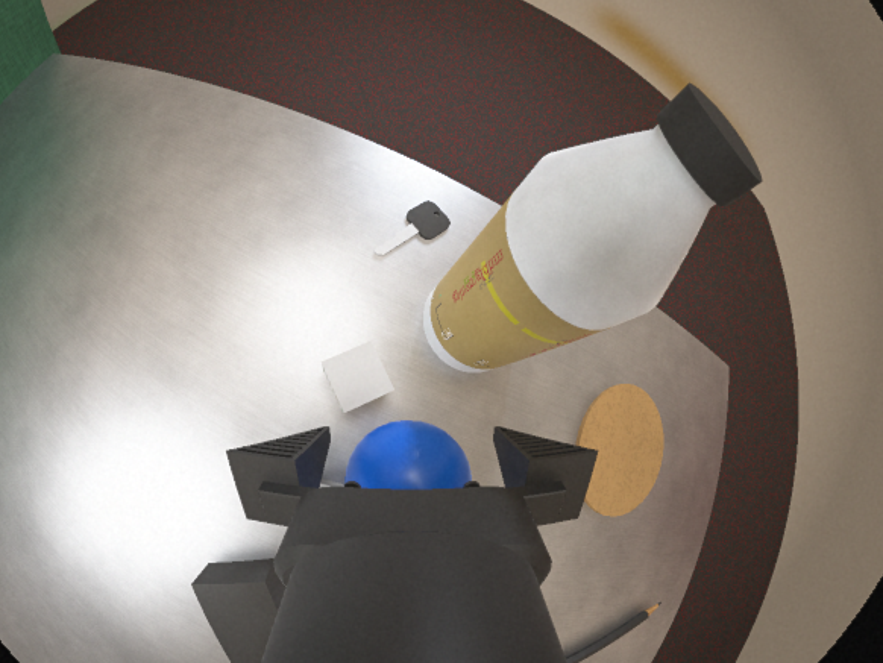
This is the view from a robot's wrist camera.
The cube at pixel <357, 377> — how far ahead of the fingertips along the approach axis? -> 0.7 in
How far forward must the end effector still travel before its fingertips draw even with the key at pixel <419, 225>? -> 3.6 in
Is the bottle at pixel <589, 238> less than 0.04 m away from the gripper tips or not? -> No
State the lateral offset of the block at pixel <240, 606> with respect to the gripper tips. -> 3.2 in left
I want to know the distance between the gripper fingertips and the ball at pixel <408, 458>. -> 0.7 in
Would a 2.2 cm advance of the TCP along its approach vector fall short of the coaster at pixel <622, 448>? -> Yes
